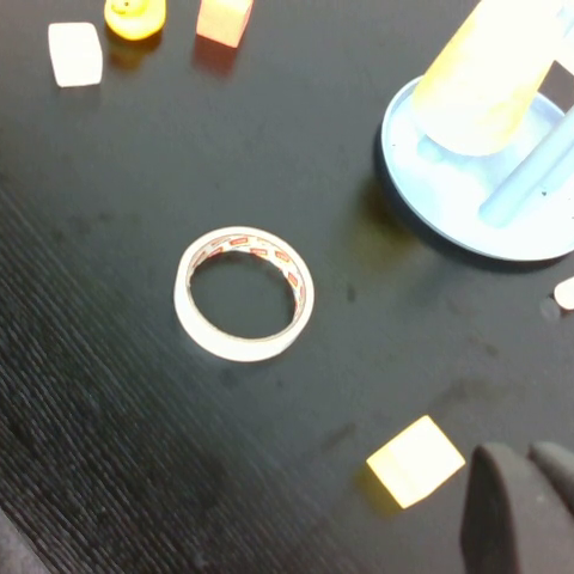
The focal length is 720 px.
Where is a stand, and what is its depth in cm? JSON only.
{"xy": [447, 220], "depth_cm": 56.5}
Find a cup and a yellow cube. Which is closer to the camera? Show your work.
Cup: pixel (486, 74), depth ≈ 47.5 cm
Yellow cube: pixel (415, 459), depth ≈ 42.5 cm
Compare the depths: 42.5 < 47.5
Closer: yellow cube
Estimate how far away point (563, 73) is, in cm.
67.8
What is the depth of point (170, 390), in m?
0.447
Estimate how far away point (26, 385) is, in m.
0.432
